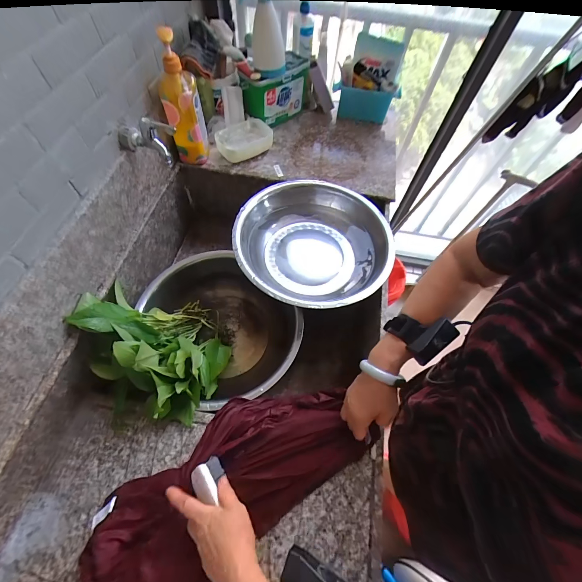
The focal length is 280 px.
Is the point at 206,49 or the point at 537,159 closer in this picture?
the point at 206,49

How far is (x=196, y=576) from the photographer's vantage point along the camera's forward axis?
1.295 feet

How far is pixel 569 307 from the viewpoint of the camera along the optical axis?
0.212 metres

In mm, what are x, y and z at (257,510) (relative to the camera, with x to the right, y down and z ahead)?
(-51, 338, 435)

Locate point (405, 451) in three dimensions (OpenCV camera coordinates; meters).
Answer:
(0.250, 0.351, 0.618)

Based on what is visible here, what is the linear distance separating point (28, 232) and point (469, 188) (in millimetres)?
1563

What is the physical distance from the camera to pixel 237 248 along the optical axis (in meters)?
0.606

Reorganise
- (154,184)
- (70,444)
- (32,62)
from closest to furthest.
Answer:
(32,62), (70,444), (154,184)

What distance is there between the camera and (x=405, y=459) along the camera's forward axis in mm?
616

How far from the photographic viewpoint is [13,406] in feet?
1.411

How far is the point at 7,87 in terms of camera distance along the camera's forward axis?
0.361 meters

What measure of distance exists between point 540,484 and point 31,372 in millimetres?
638

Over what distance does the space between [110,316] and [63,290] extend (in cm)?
8.8

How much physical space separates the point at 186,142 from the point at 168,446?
66.6cm

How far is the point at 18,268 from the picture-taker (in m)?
0.411

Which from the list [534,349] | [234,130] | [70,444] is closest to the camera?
[534,349]

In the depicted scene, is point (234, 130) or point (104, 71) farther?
point (234, 130)

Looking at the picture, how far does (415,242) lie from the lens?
1.511m

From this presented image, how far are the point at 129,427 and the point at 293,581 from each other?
40.7 centimetres

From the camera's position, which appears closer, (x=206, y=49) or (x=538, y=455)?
(x=538, y=455)

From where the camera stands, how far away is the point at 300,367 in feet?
2.251

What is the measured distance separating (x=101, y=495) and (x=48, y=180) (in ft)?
1.744

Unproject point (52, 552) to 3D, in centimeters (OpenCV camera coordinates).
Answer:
(-38.9, 42.7, 46.1)
